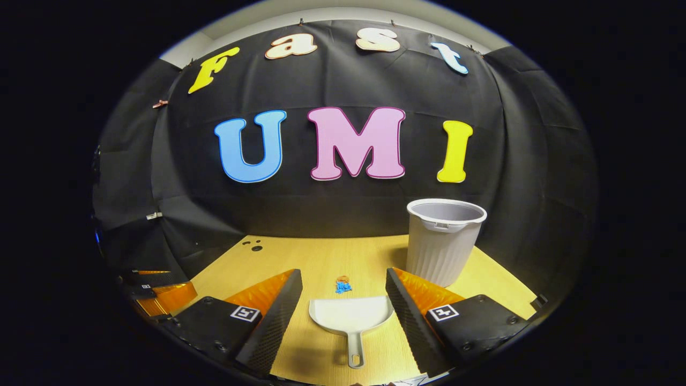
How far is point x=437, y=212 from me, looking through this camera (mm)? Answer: 494 millimeters
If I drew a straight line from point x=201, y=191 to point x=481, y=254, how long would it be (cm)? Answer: 128.2 centimeters
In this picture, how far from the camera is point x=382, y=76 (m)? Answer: 0.509 meters
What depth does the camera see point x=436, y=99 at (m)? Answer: 0.539 meters
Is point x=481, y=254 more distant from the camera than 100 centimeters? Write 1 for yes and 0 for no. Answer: 0
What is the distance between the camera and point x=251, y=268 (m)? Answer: 0.500 meters
